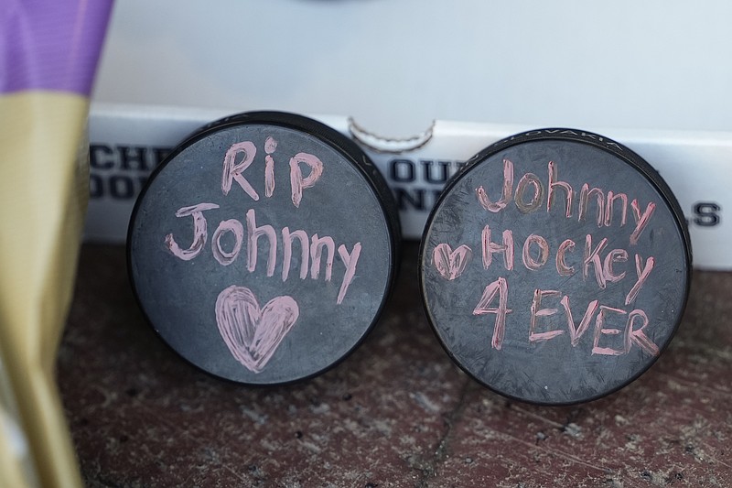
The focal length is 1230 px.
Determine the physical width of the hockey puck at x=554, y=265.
7.6cm

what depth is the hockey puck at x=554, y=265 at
34.9cm

